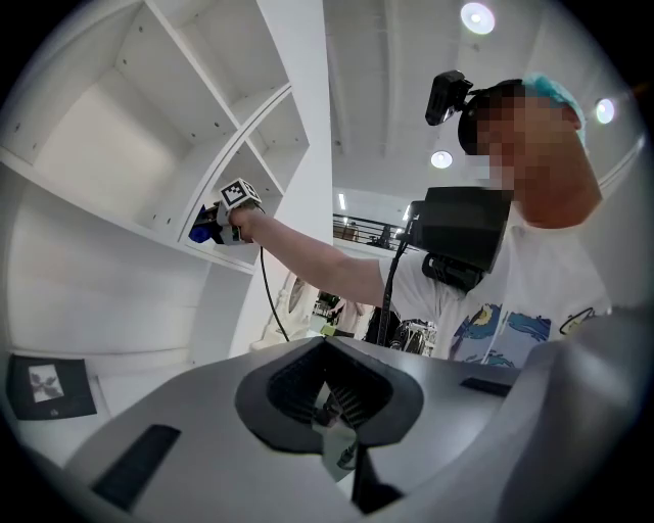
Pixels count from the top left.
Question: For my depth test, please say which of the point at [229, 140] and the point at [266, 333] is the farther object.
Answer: The point at [266, 333].

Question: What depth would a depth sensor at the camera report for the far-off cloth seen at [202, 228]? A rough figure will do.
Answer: 34 centimetres.

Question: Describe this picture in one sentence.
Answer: A person in a white T-shirt, wearing a camera on their head and a black device on their chest, reaches a hand-held device into a white shelf unit.

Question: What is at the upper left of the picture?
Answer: Empty white shelves

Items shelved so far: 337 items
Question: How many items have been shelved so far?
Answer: 337 items

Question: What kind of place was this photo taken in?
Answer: It is a bright indoor space with white shelving and ceiling lights.

